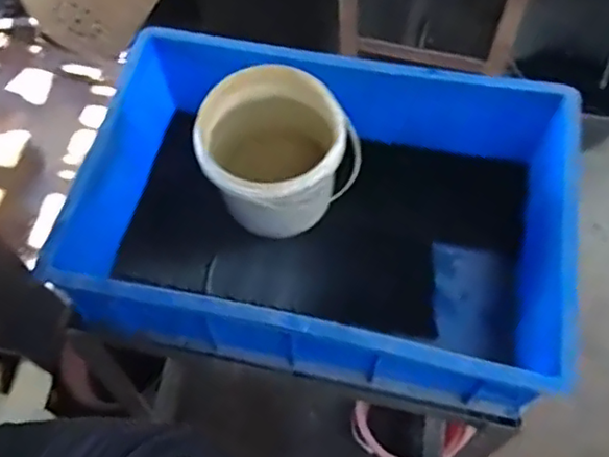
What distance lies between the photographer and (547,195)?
2.360 feet

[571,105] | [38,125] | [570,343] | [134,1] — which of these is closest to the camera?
[570,343]

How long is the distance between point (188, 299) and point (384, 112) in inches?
13.97

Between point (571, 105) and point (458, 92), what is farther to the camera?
point (458, 92)

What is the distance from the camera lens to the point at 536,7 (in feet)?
5.53

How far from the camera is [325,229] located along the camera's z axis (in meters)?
0.80

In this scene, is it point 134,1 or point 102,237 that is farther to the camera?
point 134,1

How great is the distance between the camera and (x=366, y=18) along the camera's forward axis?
6.364ft

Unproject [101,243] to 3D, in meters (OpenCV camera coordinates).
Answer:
(-0.231, 0.017, 0.730)

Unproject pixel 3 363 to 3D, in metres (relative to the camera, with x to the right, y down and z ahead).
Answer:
(-0.286, 0.128, 0.609)

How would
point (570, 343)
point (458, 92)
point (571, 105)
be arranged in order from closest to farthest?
point (570, 343) < point (571, 105) < point (458, 92)

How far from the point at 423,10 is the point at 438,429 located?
90.5cm

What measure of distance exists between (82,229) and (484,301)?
456mm

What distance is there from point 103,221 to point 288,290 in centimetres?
22.7

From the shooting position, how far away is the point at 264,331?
70.1cm

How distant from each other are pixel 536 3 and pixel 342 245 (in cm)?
121.5

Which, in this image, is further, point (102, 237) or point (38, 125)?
point (38, 125)

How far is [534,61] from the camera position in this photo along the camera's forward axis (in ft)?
5.57

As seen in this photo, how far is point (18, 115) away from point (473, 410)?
141.6 centimetres

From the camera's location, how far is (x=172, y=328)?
2.298 ft

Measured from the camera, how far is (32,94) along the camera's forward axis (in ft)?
5.41

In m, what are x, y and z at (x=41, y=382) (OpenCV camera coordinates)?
(-0.271, 0.158, 0.659)

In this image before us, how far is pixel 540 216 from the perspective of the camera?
0.73 metres
